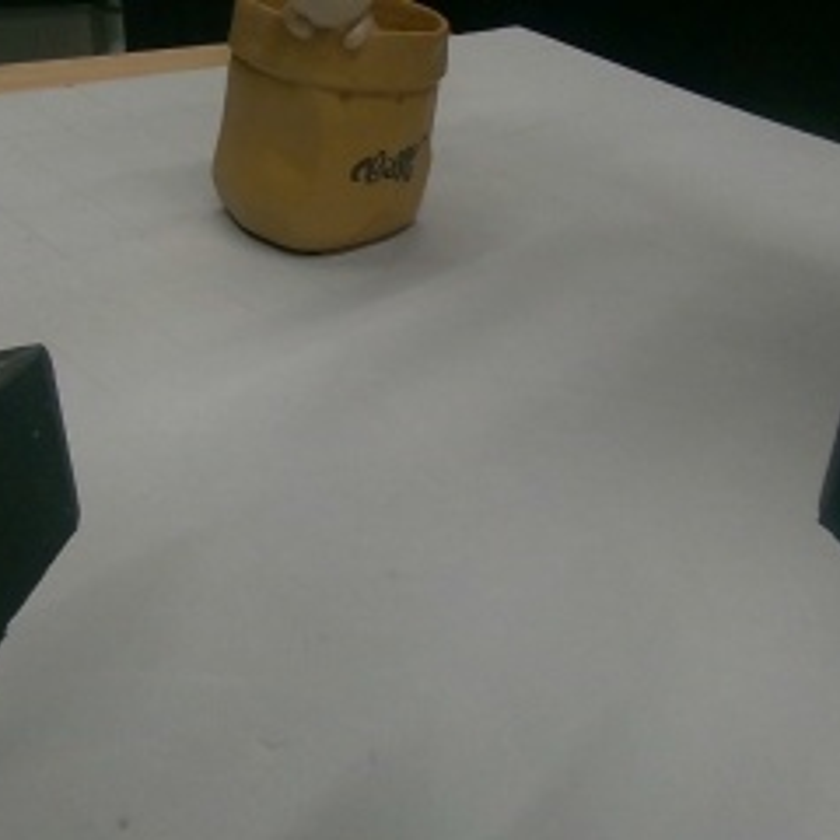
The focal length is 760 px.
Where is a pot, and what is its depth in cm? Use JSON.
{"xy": [327, 120], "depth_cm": 25.4}
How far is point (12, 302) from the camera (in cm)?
23.3
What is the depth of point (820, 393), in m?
0.265
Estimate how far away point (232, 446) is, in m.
0.199
